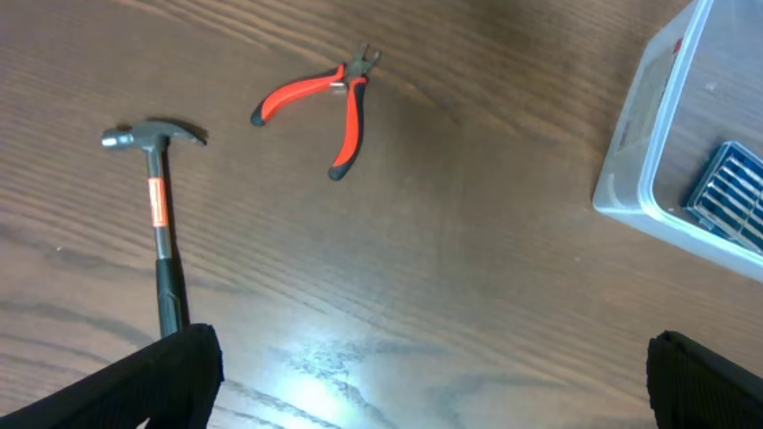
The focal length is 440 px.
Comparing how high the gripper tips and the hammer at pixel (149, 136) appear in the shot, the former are lower.
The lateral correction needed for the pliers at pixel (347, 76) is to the left.
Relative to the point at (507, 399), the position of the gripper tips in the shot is higher.
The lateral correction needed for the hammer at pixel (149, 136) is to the left.
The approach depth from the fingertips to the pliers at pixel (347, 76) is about 28.5 centimetres.
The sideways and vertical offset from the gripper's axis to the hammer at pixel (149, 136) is 21.2 centimetres left and 2.9 centimetres down.
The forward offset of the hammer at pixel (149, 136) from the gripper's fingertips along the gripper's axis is 23.9 centimetres.
